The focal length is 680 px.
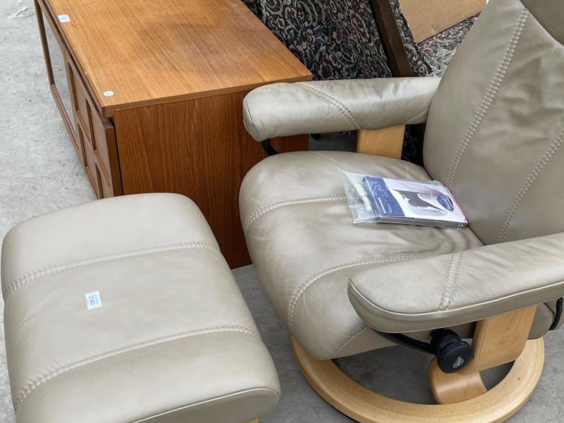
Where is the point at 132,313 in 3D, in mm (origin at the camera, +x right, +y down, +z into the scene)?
(-271, 186, 1257)

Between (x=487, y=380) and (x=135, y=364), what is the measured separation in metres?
0.94

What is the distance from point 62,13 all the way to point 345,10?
2.68 ft

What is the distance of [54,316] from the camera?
1.25 meters

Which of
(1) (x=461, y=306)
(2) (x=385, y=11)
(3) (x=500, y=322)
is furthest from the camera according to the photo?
(2) (x=385, y=11)

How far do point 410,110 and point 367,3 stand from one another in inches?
11.2

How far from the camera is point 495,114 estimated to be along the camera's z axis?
1504mm

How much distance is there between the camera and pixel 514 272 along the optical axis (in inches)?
45.1

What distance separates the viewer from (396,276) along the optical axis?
1126 millimetres

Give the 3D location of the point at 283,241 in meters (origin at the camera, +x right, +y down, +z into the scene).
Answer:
(0.00, 0.06, 1.44)

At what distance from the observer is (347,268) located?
4.46ft

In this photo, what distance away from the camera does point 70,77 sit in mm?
2120

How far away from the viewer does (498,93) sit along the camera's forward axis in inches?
59.1

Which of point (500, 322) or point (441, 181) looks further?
point (441, 181)

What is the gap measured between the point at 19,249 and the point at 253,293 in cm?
71

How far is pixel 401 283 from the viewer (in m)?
1.11

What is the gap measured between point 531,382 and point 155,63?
123 centimetres

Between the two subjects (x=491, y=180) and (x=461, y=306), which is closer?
(x=461, y=306)

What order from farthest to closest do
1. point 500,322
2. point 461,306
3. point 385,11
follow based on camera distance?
point 385,11
point 500,322
point 461,306

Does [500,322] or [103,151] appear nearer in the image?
[500,322]

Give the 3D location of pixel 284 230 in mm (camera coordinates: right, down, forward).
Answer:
(6, 41, 1458)

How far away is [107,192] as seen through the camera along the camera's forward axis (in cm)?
194

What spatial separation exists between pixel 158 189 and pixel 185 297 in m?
0.56
